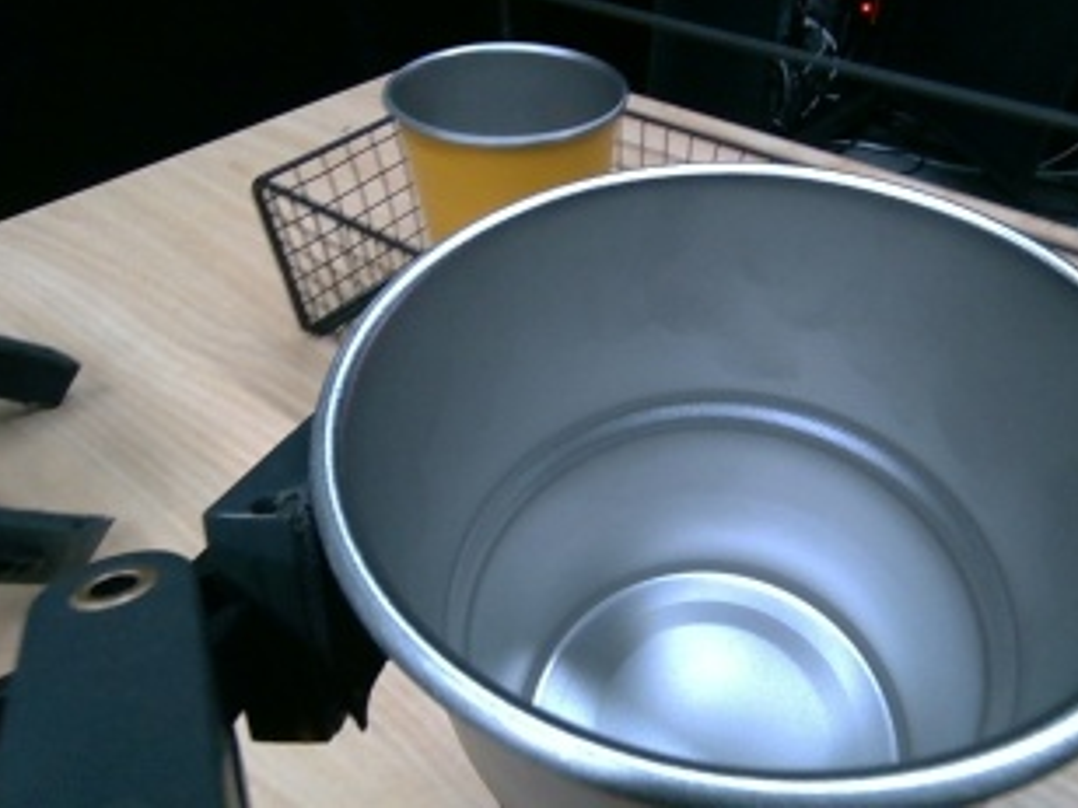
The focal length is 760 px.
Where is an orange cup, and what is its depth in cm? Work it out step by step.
Location: (505, 117)
Edges: (406, 159), (621, 73)
Size in pixels = √((621 − 406)² + (159 − 73)²) = 232 px
Actual size ≈ 8.6 cm
Depth = focal length × actual size ÷ size in pixels = 760 × 8.6 ÷ 232 = 28.2 cm
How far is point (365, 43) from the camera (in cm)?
100.1
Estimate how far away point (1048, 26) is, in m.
1.409
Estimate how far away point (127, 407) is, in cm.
30.8
